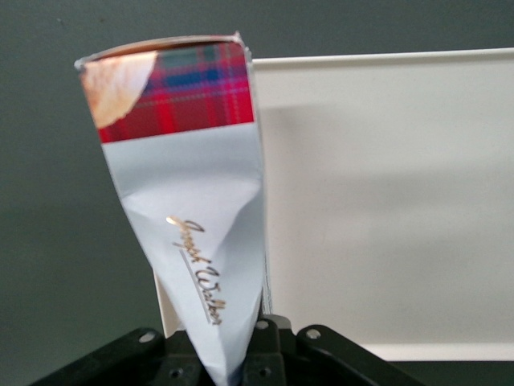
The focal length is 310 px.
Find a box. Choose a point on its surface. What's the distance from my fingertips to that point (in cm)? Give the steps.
Where the fingertips would meet: pixel (236, 297), depth ≈ 16.3 cm
Box: pixel (188, 216), depth ≈ 7.6 cm
Forward = object depth - fingertip depth = 7.6 - 16.3 = -8.7 cm
Right of the fingertips ≈ -0.5 cm
Down from the fingertips ≈ -4.8 cm
Straight-line distance = √(forward² + right² + down²) = √((-8.7)² + (-0.5)² + (-4.8)²) = 9.9 cm
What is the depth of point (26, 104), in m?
0.234
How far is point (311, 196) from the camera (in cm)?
25.5
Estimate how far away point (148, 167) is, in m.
0.074
